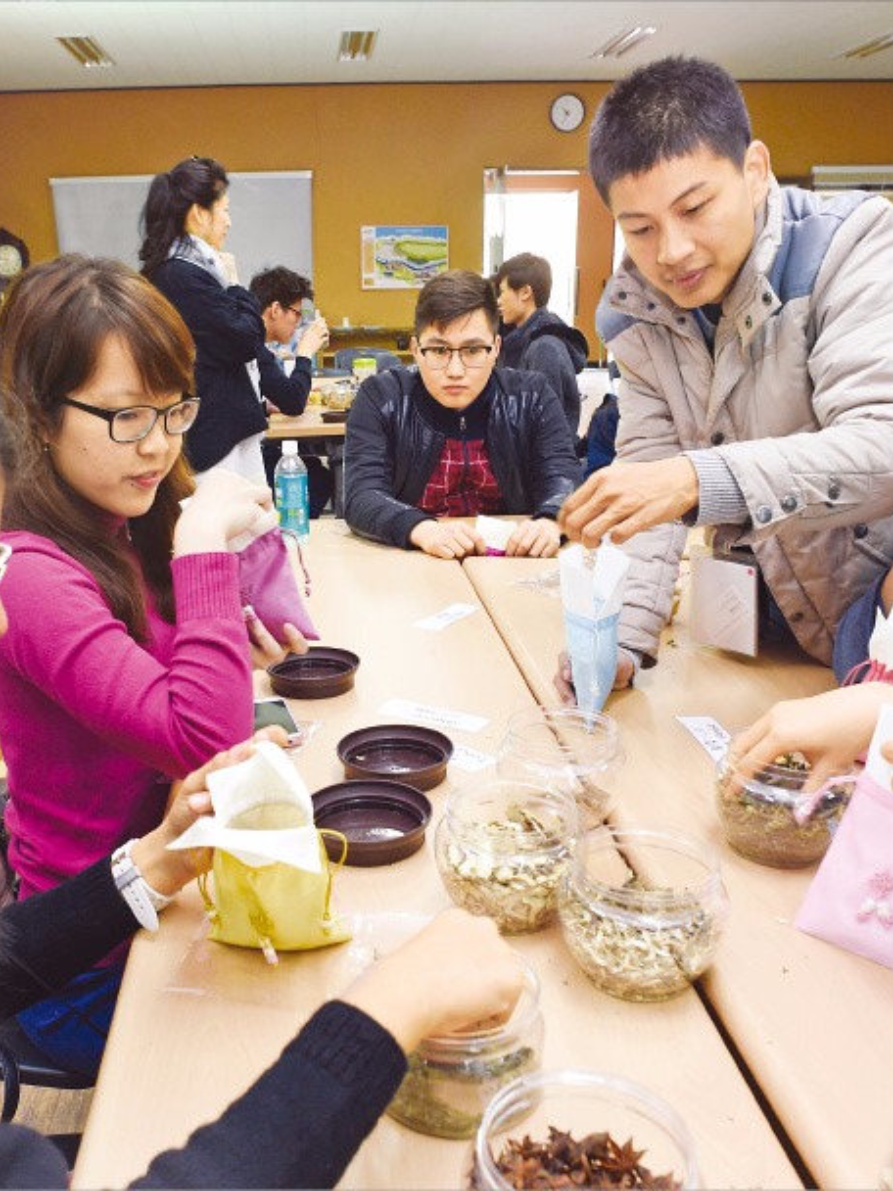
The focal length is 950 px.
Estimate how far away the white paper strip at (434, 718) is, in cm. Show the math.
Endpoints: (382, 706), (485, 728)
True span ≈ 16.7 cm
Span in pixels = √((485 − 382)² + (728 − 706)²) = 105 px
Depth = focal length × true span ÷ span in pixels = 950 × 16.7 ÷ 105 = 151.1 cm
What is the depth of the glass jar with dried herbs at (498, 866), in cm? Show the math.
Endpoints: (506, 780), (507, 935)
True span ≈ 16.1 cm
Span in pixels = √((507 − 506)² + (935 − 780)²) = 155 px
Depth = focal length × true span ÷ span in pixels = 950 × 16.1 ÷ 155 = 98.7 cm
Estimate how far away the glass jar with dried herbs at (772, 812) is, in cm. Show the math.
Endpoints: (715, 798), (848, 798)
True span ≈ 14.9 cm
Span in pixels = 848 − 715 = 133 px
Depth = focal length × true span ÷ span in pixels = 950 × 14.9 ÷ 133 = 106.4 cm
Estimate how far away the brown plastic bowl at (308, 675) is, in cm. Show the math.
Endpoints: (267, 672), (357, 672)
True span ≈ 15.4 cm
Span in pixels = 357 − 267 = 90 px
Depth = focal length × true span ÷ span in pixels = 950 × 15.4 ÷ 90 = 162.6 cm
